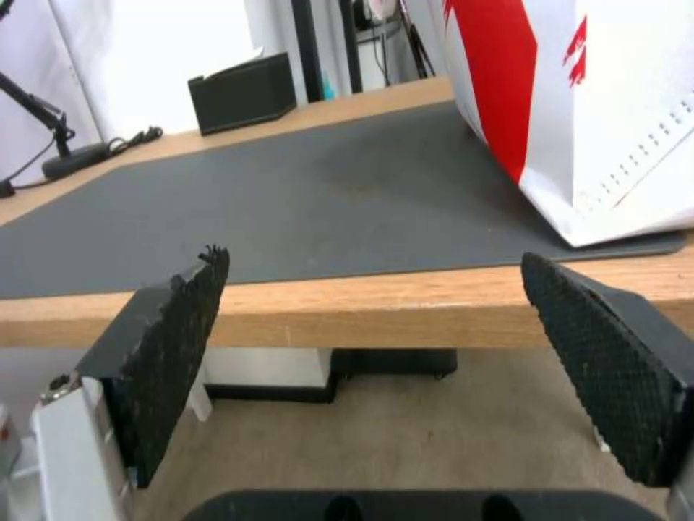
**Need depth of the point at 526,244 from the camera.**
approximately 24.2 cm

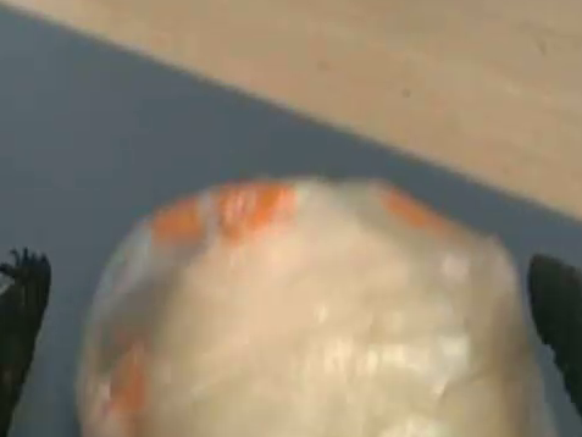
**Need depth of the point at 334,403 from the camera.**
approximately 9.4 cm

